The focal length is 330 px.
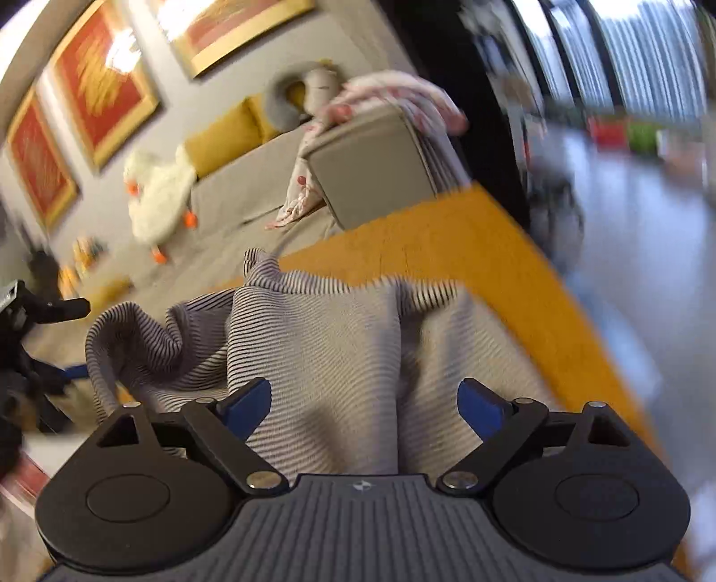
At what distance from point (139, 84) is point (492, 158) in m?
1.81

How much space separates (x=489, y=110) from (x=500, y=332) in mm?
1195

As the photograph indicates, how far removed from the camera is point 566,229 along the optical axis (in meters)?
1.19

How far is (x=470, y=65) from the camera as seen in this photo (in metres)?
0.92

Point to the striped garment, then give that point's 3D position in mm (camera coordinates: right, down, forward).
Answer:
(321, 349), at (-22, 24, 181)

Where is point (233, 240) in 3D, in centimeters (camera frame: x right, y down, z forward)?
(-47.1, -23.6, 115.4)

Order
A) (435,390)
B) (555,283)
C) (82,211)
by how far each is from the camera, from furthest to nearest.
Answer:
(82,211)
(555,283)
(435,390)

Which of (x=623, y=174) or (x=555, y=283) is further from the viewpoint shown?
(x=623, y=174)

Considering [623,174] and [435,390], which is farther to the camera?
[623,174]

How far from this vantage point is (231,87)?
50.02 inches

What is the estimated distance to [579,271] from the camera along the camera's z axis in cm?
98.6

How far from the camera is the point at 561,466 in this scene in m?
0.06

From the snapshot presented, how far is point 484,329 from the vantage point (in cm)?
16.8

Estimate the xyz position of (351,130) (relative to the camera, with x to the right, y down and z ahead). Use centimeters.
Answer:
(-2.2, -36.4, 63.3)

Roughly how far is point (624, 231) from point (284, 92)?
148.7 centimetres

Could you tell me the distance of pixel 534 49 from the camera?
238.1cm

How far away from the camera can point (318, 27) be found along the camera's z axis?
1.10 meters

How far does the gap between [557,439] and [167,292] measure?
1243 millimetres
